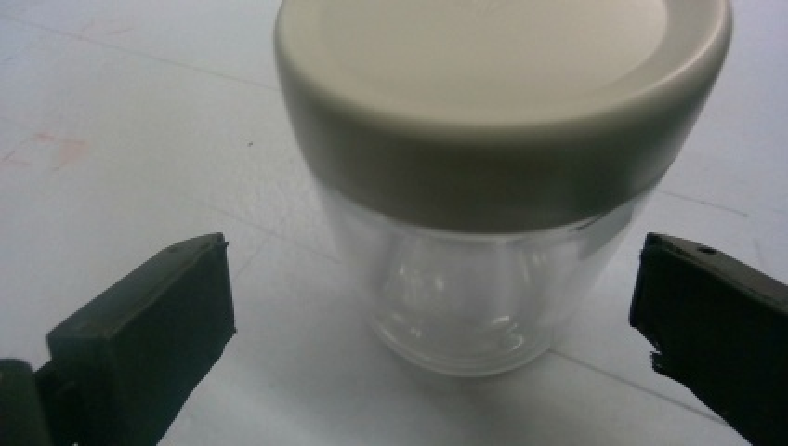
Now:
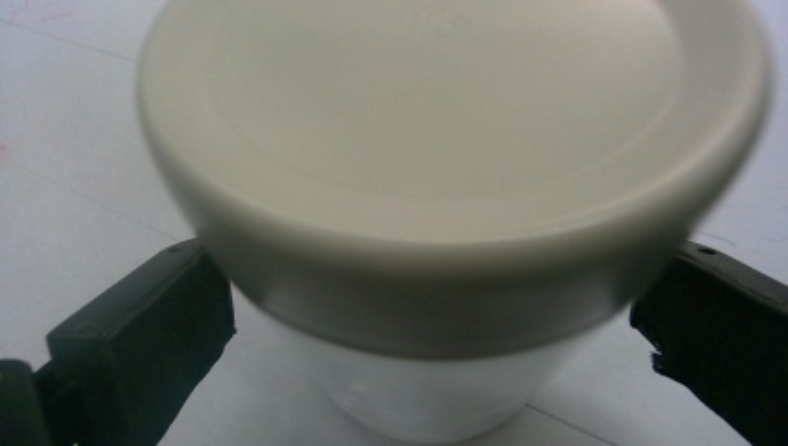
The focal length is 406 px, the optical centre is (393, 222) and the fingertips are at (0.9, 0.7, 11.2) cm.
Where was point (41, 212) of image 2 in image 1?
[119, 196]
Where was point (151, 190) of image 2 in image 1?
[211, 175]
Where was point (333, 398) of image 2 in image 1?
[374, 330]
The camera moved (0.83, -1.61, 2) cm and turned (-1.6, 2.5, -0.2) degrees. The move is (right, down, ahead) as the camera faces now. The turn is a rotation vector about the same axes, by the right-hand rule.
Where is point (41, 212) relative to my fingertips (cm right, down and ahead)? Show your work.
Match in image 1: (119, 196)
Lens distortion: small
Without the rotation = (119, 196) rotated by (1.6, -2.5, 0.2) degrees = (92, 183)
Shift in x = 92 - 41 = 51 px
Pixels from centre = 92 - 393 = -301 px
Depth = (focal length * move right - pixels from centre * move ahead) / shift = (406 * 0.83 - (-301) * 2) / 51 = (336.98 - (-602)) / 51 = 938.98 / 51 = 18.4 cm
Right of the camera: about -16.1 cm
Down from the camera: about -0.4 cm
Offset = (right, down, depth) - fingertips = (-16.1, -0.4, 18.4) - (0.9, 0.7, 11.2) = (-17.0, -1.1, 7.2) cm
Would closing now pinch that exact spot? no
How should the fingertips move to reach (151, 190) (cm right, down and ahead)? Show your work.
Match in image 1: (211, 175)
Lens distortion: small
Without the rotation = (211, 175) rotated by (1.6, -2.5, 0.2) degrees = (189, 162)
Shift in x = 189 - 151 = 38 px
Pixels from centre = 189 - 393 = -204 px
Depth = (focal length * move right - pixels from centre * move ahead) / shift = (406 * 0.83 - (-204) * 2) / 38 = (336.98 - (-408)) / 38 = 744.98 / 38 = 19.6 cm
Right of the camera = (x - centre x) * depth / focal length = (151 - 393) * 19.6 / 406 = -11.7 cm
Down from the camera = (y - centre y) * depth / focal length = (190 - 222) * 19.6 / 406 = -1.5 cm
Offset = (right, down, depth) - fingertips = (-11.7, -1.5, 19.6) - (0.9, 0.7, 11.2) = (-12.6, -2.2, 8.4) cm
Would closing now pinch that exact spot? no
